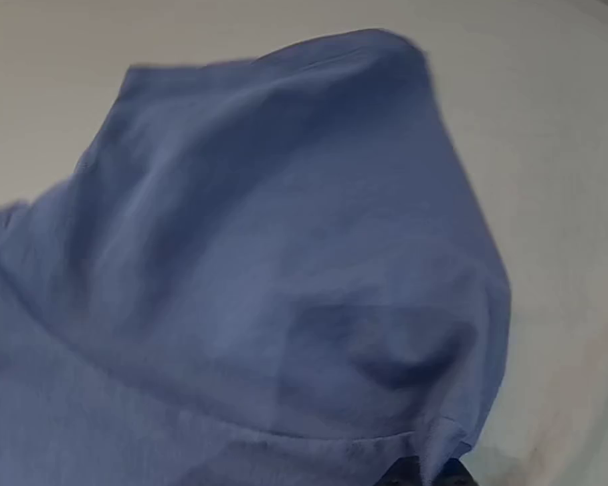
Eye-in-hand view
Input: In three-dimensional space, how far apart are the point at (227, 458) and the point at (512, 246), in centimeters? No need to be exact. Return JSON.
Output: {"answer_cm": 15}
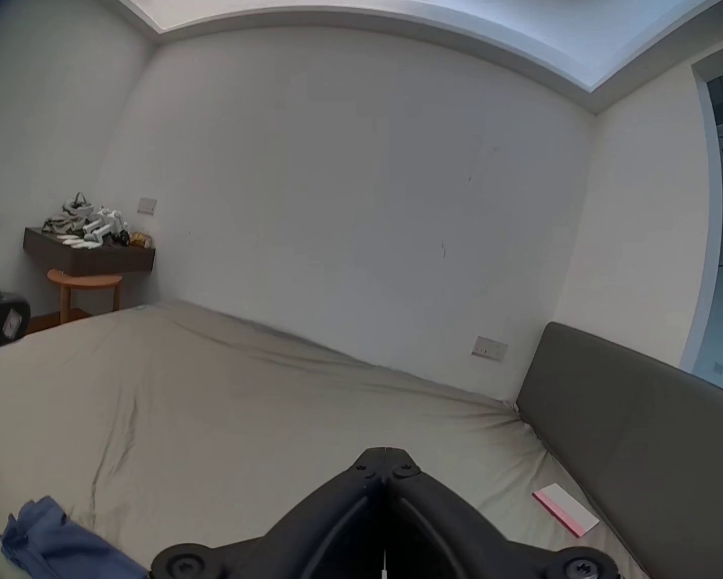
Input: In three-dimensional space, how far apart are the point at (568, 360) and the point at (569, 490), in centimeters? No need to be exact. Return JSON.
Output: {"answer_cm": 57}
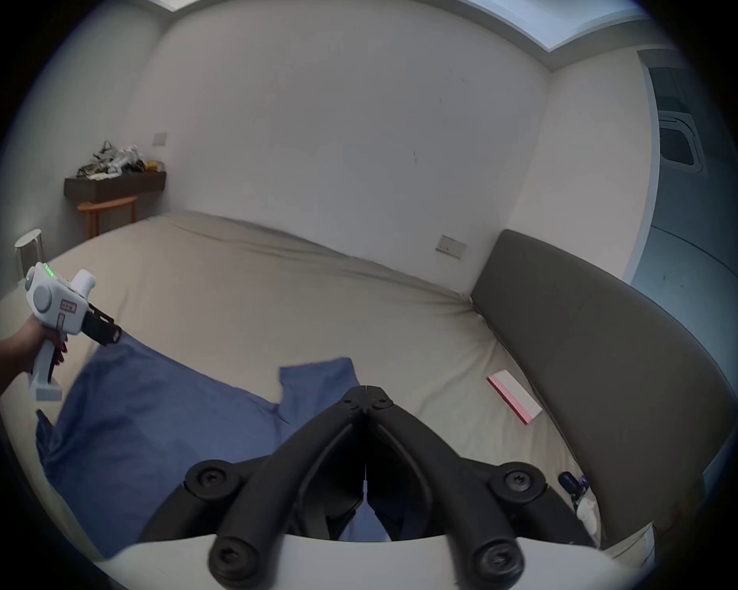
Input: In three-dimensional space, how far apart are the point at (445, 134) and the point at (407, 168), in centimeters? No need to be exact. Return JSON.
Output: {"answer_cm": 30}
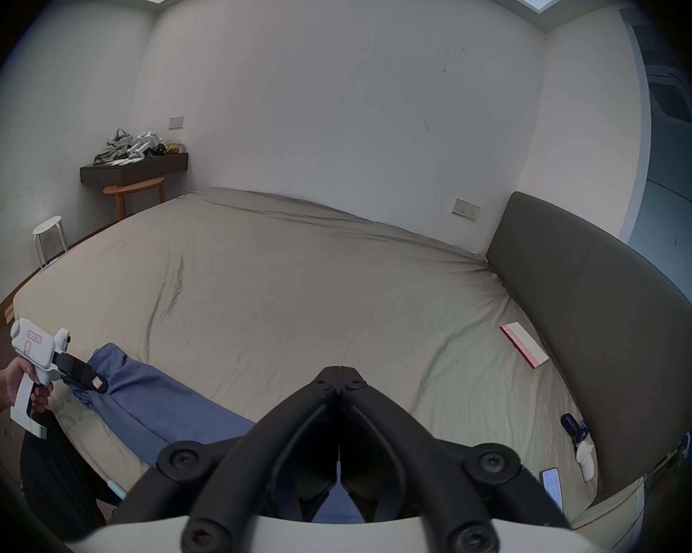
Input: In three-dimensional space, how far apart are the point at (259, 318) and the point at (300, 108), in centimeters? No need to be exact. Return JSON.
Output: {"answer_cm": 124}
